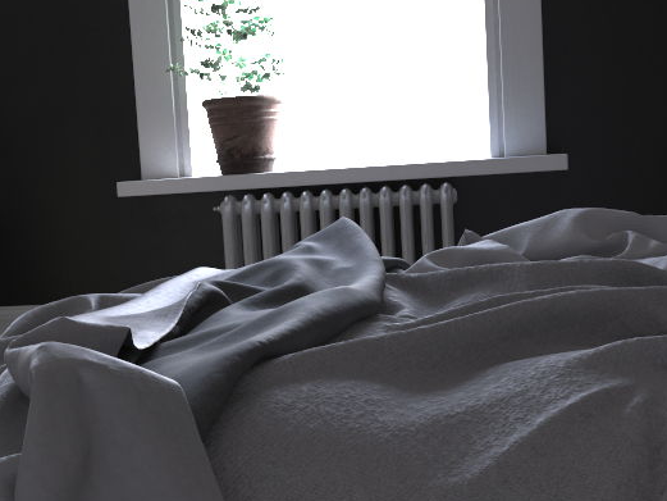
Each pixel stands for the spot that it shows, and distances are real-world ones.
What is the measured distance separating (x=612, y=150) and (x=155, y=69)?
2094mm

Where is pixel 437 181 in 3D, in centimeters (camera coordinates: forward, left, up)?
(527, -47, 32)

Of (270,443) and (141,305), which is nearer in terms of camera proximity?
(270,443)

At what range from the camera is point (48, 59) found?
542cm

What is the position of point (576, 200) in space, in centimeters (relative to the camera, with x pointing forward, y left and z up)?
(521, -109, 22)

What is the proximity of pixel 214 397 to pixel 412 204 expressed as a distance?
3728 millimetres

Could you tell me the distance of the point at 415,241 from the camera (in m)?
5.30

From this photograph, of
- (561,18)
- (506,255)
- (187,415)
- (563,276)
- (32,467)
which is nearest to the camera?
(32,467)

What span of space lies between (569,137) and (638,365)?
387 centimetres

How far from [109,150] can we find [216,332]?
12.6 ft

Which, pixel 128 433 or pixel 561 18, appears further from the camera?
pixel 561 18

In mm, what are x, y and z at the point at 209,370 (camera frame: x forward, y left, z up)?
(1373, 151, -147)

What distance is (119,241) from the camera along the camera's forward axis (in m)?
5.46

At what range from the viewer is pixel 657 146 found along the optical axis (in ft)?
16.9

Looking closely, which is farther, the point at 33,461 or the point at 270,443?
the point at 270,443

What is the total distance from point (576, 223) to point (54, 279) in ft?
11.8

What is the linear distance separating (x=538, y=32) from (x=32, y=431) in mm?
4197

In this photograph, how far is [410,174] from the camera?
498 centimetres

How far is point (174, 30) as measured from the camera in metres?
5.23

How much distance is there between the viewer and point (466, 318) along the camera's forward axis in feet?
5.36

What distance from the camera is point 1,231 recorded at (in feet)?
18.1

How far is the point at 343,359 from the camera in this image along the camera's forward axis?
4.96ft

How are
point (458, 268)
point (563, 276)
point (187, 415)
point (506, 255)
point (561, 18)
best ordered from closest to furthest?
point (187, 415) < point (563, 276) < point (458, 268) < point (506, 255) < point (561, 18)
